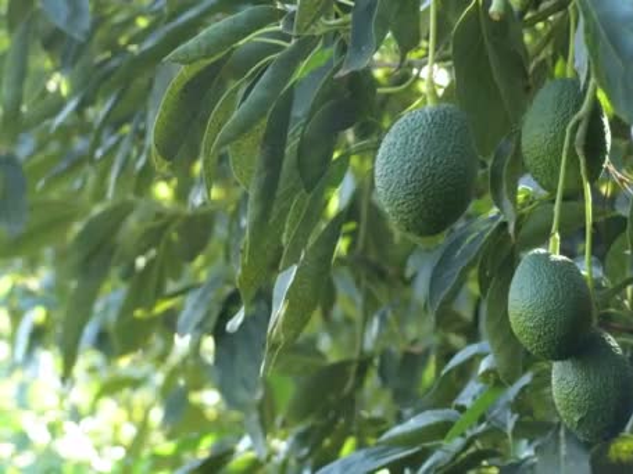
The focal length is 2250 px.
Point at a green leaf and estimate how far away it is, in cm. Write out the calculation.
Position in the image: (265, 204)
Edge pixels: (246, 301), (285, 93)
Span in the image = √((285 - 246)² + (301 - 93)²) = 212 px
Physical span ≈ 16.4 cm
Distance from the camera = focal length · physical span / span in the image = 2250 · 16.4 / 212 = 174.1 cm
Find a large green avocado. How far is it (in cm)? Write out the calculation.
Position in the image: (426, 169)
Edge pixels: (414, 233), (439, 106)
Span in the image = √((439 - 414)² + (233 - 106)²) = 129 px
Physical span ≈ 9.4 cm
Distance from the camera = focal length · physical span / span in the image = 2250 · 9.4 / 129 = 164.0 cm
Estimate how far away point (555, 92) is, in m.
1.641
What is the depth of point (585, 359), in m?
1.677
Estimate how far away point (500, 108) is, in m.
1.795
